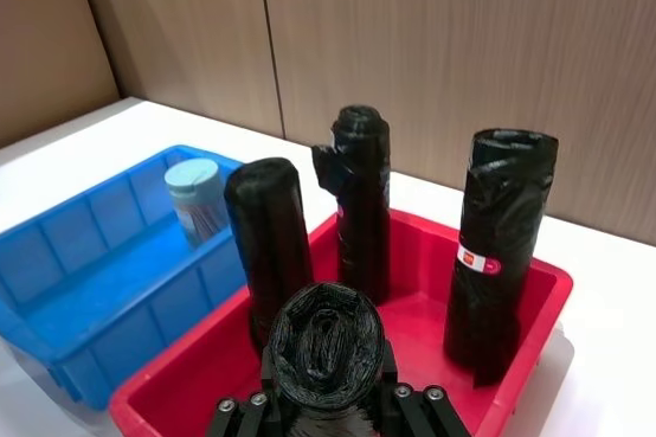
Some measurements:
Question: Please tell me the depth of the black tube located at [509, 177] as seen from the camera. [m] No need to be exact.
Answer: 0.25 meters

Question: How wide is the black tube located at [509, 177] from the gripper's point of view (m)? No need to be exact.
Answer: 0.04 meters

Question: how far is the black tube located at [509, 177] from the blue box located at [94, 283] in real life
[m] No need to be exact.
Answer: 0.37 meters

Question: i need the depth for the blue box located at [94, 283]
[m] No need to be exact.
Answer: 0.44 meters

